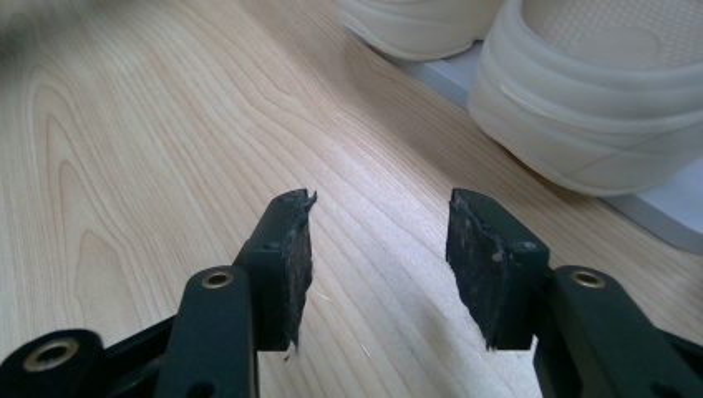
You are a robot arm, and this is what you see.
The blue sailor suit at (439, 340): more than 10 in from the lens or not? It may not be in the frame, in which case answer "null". null
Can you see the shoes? Yes
